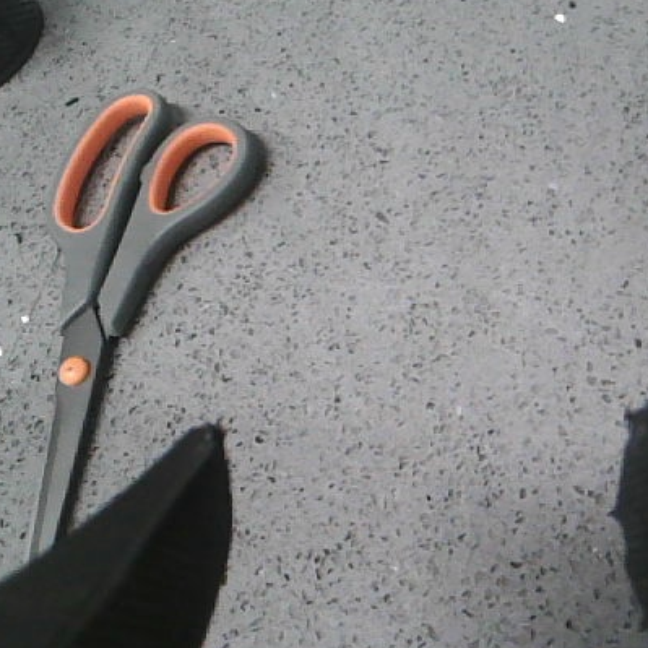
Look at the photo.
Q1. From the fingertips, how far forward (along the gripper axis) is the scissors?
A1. Around 0.175 m.

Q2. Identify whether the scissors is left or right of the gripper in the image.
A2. Left.

